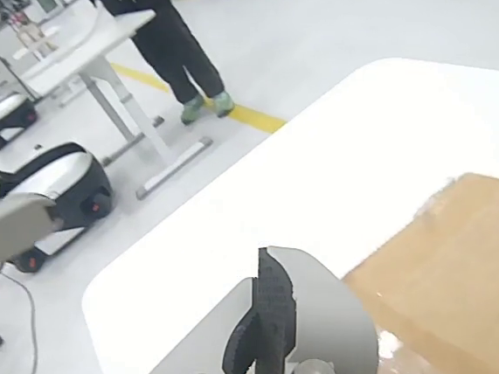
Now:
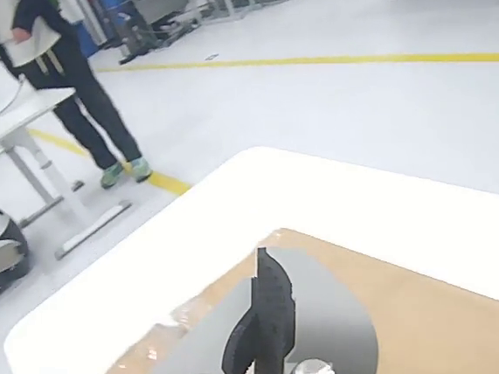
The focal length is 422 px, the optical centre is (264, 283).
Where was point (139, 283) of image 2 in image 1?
[233, 236]
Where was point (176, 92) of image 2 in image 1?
[261, 16]
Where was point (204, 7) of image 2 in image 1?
out of view
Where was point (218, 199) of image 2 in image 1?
[333, 128]
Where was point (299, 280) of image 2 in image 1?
moved
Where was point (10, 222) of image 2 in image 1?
[92, 160]
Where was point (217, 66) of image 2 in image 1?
out of view
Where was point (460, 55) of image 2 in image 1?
out of view
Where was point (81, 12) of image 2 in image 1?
out of view
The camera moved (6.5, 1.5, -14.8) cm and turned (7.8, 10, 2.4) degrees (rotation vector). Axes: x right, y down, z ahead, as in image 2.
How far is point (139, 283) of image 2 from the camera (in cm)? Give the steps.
Same point in image 1: (233, 236)
Lens distortion: small
Corrected for the turn = (233, 236) rotated by (-7.8, -10, -2.4) degrees = (157, 296)
Disparity in x = 157 - 139 = 18 px
Pixels from centre = 157 - 264 = -107 px
Depth = (focal length × move right - pixels from centre × move ahead) / disparity = (422 × 6.5 - (-107) × (-14.8)) / 18 = (2743 - 1583.6) / 18 = 1159.4 / 18 = 64.4 cm
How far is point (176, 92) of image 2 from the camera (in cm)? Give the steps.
Same point in image 1: (261, 16)
Lens distortion: too large to triangulate
Depth by eye ≈ 333.1 cm
